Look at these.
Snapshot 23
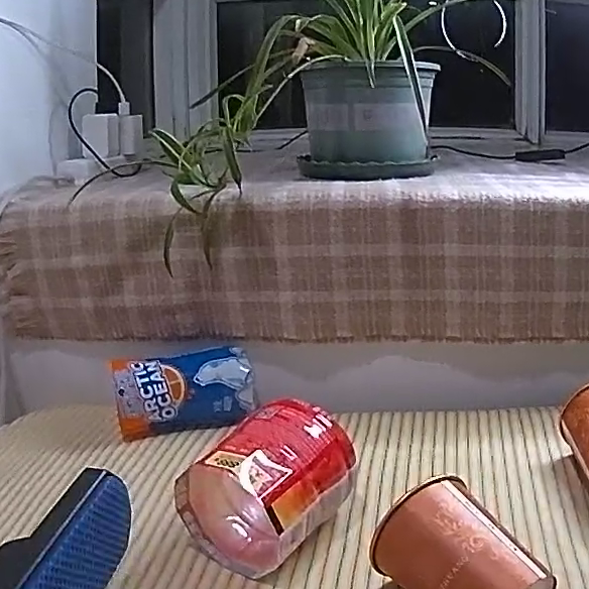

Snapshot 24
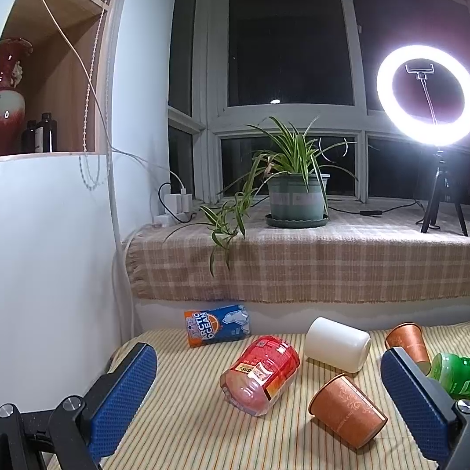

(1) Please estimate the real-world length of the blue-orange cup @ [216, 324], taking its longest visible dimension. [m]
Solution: 0.118
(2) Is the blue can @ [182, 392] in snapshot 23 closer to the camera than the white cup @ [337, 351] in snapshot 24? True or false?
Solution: false
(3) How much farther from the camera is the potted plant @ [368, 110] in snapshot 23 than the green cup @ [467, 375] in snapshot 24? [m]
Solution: 0.285
